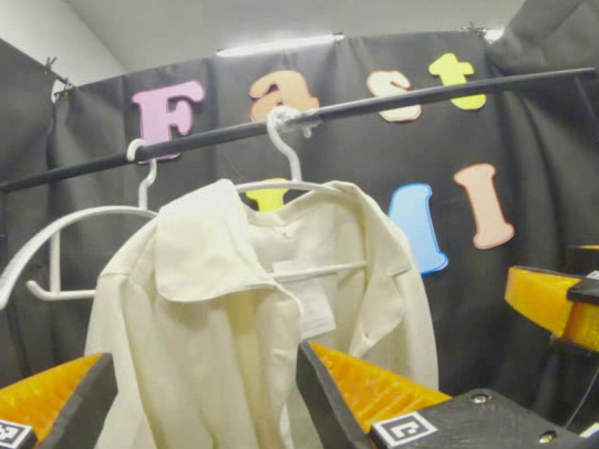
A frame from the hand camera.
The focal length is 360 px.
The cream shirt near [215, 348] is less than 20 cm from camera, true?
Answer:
Nope
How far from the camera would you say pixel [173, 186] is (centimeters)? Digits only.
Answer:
109.3
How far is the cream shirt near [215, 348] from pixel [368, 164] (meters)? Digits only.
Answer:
0.883
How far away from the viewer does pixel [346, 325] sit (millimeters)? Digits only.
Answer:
418
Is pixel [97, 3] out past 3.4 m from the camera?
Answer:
Nope
